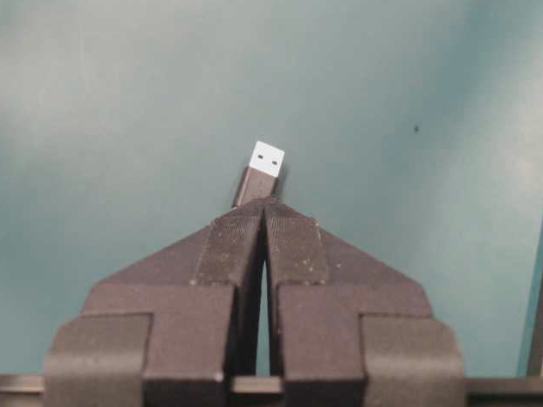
**Question:** How far is the USB at column 260, row 175 from me, looking through this camera in cm? Digits only.
**Answer:** 17.5

**Question:** I want to know how far the point at column 351, row 396 is from the camera. Answer in cm. Digits only.
**Answer:** 6.9

**Question:** The point at column 93, row 84 — depth in cm? Digits only.
**Answer:** 20.4

**Question:** quick check: the point at column 160, row 149 or the point at column 61, row 363 closer to cam?
**Answer:** point at column 61, row 363

**Question:** Could you estimate how far the point at column 69, row 151 is from the camera in cm? Digits only.
**Answer:** 20.2

**Question:** Compute the depth of the point at column 386, row 225 in camera coordinates. Answer in cm. Digits only.
**Answer:** 20.1

